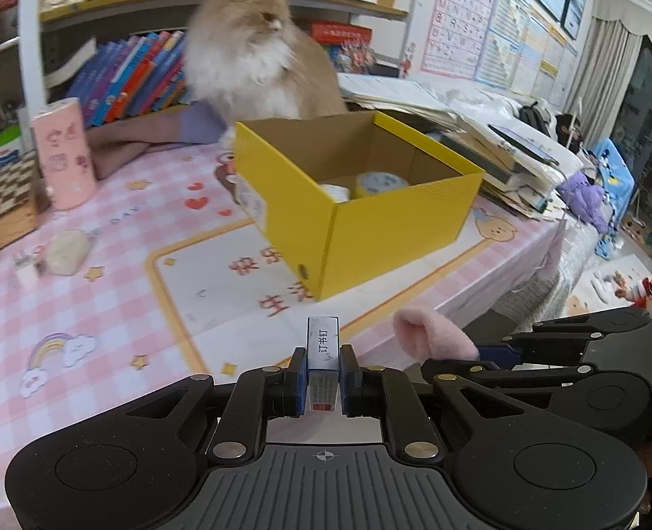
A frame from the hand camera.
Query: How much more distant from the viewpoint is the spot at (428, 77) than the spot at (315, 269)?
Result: Estimated 1004mm.
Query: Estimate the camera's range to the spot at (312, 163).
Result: Around 476mm.
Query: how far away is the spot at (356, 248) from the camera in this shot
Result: 305mm, roughly.
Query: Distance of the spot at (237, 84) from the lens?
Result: I'd say 448mm.
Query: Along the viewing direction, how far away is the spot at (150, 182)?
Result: Depth: 461mm.
